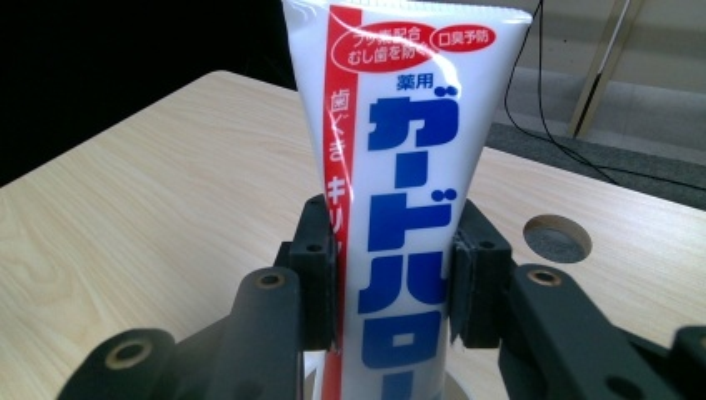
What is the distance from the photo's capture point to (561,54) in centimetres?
117.1

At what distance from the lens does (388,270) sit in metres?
0.083

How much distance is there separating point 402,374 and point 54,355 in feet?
1.004

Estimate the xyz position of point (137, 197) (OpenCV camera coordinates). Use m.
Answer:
(-0.231, -0.002, 0.386)

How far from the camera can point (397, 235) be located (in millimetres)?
81

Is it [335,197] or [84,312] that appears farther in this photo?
[84,312]

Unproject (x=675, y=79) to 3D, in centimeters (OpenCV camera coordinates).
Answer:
(95.5, -35.6, 106.4)

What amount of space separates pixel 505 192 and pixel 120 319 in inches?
13.35

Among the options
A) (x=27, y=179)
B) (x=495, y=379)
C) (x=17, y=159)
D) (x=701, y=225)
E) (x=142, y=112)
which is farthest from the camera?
(x=17, y=159)

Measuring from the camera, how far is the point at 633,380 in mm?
47

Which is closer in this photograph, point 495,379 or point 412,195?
point 412,195

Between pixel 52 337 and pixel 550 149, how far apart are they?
4.690 feet

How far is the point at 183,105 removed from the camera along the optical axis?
518 millimetres

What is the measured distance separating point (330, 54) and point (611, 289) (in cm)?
27.4

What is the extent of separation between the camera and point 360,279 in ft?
0.273

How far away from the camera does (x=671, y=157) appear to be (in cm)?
122.0

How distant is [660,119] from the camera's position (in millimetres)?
1240

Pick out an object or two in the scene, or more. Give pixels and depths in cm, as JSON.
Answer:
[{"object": "tube", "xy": [400, 200], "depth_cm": 7.9}]
